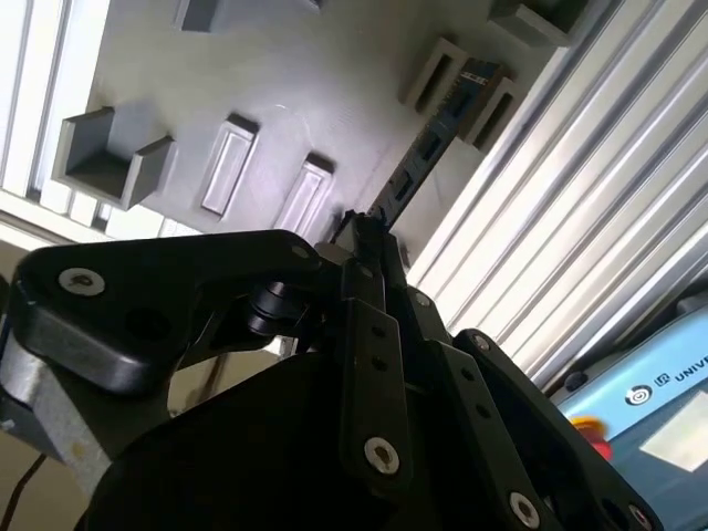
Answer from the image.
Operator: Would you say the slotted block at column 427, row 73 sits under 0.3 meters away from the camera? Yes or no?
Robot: yes
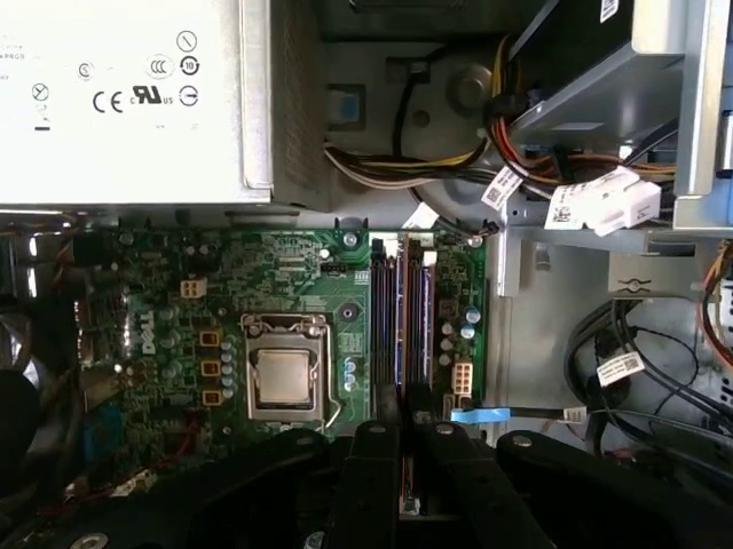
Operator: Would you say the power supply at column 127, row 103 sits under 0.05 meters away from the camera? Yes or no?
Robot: no
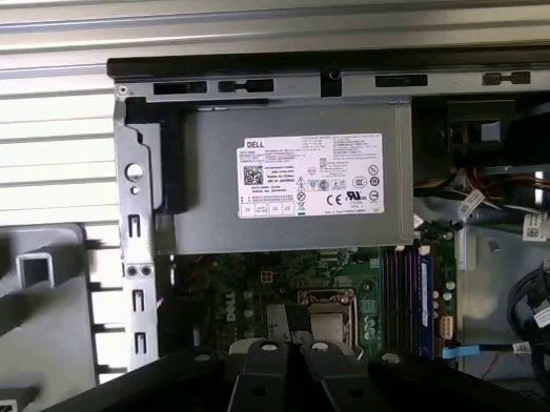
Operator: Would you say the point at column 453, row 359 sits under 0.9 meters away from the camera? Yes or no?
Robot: yes
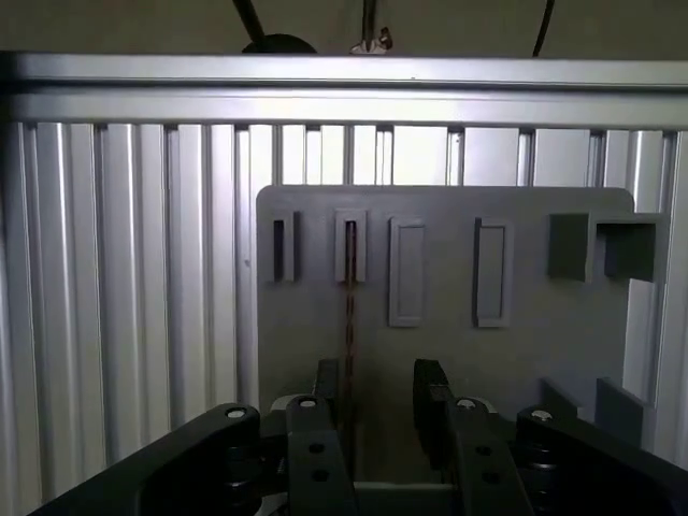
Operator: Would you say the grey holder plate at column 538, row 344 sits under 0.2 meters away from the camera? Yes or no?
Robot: no
